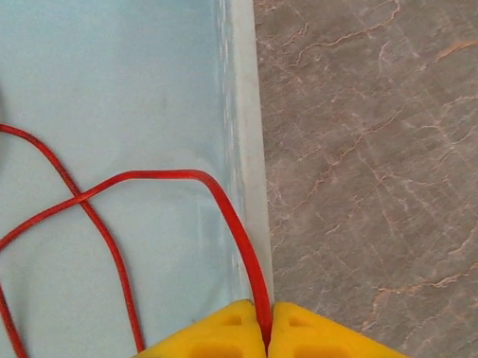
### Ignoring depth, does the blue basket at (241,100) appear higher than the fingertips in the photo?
Yes.

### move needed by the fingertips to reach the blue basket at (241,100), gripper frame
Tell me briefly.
8mm to the left, 48mm up and 35mm forward.

